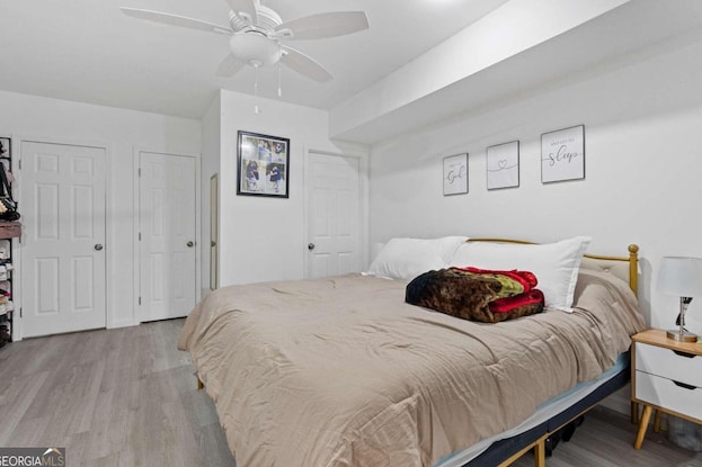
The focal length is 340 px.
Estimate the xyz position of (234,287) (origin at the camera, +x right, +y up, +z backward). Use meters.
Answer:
(-0.83, -0.38, -2.44)

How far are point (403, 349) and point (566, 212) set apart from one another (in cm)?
178

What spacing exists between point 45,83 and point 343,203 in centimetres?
303

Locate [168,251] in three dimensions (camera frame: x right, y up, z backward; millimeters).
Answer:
(-2202, -216, -4133)

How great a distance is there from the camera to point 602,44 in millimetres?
1896

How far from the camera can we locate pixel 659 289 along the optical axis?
1695 millimetres

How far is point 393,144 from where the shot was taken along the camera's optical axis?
12.6ft

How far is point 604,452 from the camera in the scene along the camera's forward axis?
1.74m

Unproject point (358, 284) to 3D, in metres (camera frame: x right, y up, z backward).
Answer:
(0.06, -0.39, -2.63)

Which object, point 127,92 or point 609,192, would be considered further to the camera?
point 127,92

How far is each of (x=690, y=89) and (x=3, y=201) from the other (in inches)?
201

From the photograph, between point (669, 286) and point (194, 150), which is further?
point (194, 150)

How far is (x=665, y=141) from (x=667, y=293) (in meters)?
0.87

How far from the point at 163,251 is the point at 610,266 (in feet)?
14.2

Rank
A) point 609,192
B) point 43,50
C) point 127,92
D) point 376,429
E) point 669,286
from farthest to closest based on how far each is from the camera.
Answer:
point 127,92
point 43,50
point 609,192
point 669,286
point 376,429

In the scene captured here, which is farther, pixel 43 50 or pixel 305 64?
pixel 43 50

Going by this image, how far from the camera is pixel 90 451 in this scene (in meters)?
1.75

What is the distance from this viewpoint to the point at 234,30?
178 centimetres

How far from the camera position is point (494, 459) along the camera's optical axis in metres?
1.23

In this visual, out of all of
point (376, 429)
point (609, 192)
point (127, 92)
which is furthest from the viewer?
point (127, 92)

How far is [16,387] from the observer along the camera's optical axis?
7.96 feet

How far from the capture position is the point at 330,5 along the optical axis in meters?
2.03

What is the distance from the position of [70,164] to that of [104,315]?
1673 millimetres
